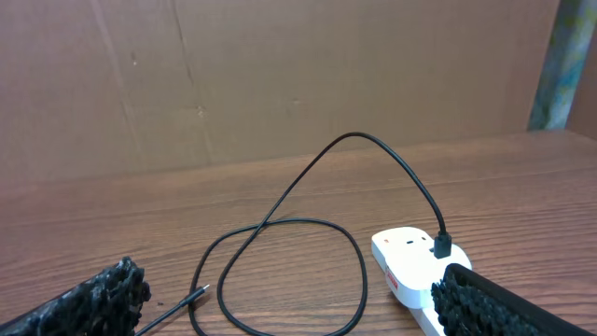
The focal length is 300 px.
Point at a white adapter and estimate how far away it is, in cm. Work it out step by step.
Position in the image: (413, 269)
Endpoints: (395, 295), (457, 246)
Size in the image = sqrt((457 - 395)^2 + (295 - 246)^2) = 79 px
Actual size ≈ 6.9 cm
Depth = focal length * actual size / size in the image = 300 * 6.9 / 79 = 26.2 cm
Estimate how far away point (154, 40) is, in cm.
54.8
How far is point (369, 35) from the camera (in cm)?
54.9
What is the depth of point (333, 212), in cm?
44.3
